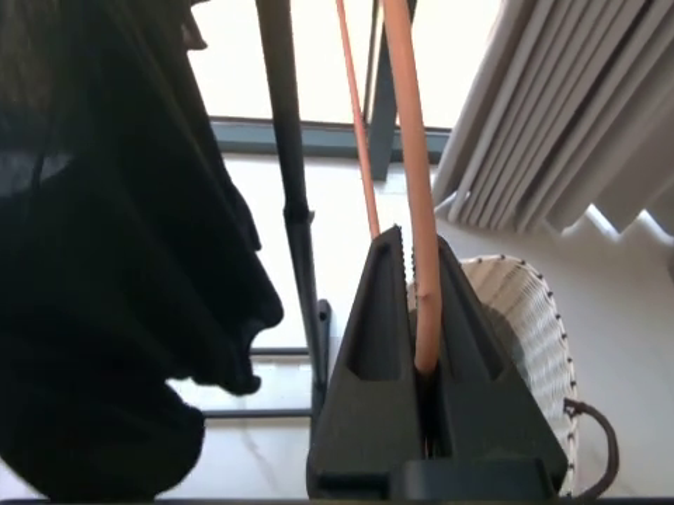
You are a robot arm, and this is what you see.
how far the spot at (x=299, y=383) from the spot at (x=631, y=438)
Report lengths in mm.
They're about 751 mm apart.

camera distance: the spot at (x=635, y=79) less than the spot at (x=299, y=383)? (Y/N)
Y

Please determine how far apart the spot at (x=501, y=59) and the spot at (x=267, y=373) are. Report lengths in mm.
Around 793 mm.

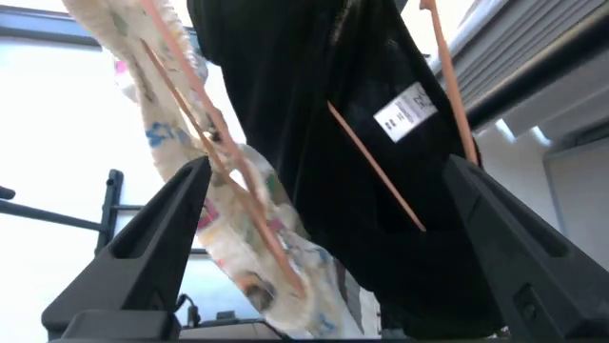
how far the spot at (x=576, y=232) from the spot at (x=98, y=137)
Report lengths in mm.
They're about 1722 mm apart.

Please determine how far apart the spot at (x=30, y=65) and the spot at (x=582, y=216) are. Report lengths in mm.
Around 1972 mm.

